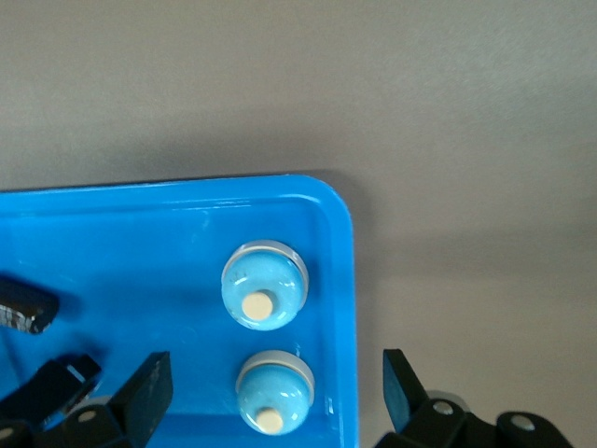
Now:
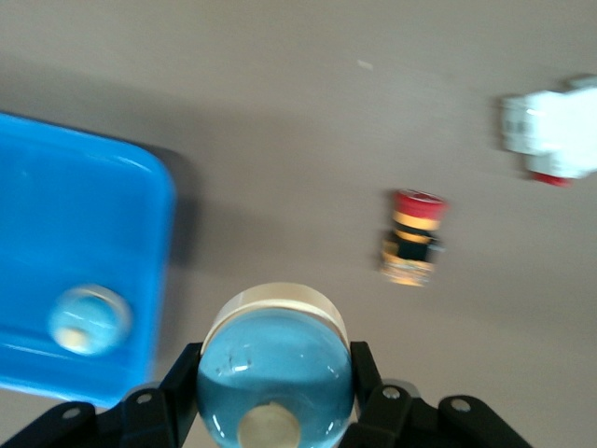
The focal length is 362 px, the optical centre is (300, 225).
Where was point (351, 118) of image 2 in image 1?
[560, 57]
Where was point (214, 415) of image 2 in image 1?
moved
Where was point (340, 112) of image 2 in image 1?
[544, 55]
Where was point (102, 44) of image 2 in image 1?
[225, 68]
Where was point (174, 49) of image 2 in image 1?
[312, 45]
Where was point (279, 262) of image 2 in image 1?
[489, 270]
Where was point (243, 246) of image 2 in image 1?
[440, 262]
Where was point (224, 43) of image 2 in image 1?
[372, 16]
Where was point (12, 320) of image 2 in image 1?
[187, 407]
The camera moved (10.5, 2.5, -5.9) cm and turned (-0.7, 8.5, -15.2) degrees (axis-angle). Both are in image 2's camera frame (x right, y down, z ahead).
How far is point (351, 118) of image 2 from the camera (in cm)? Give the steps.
Match in image 1: (560, 57)
Lens distortion: small
Corrected for the turn = (560, 57) rotated by (0.7, -8.5, 15.2) degrees = (518, 129)
Disparity in x = 518 - 351 = 167 px
Pixels from centre = 518 - 300 = 218 px
Depth = (focal length * move right - pixels from centre * move ahead) / disparity = (362 * 10.5 - 218 * (-5.9)) / 167 = (3801 - (-1286.2)) / 167 = 5087.2 / 167 = 30.5 cm
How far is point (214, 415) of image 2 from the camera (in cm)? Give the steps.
Match in image 1: it moved, so can't triangulate
Depth ≈ 12.2 cm
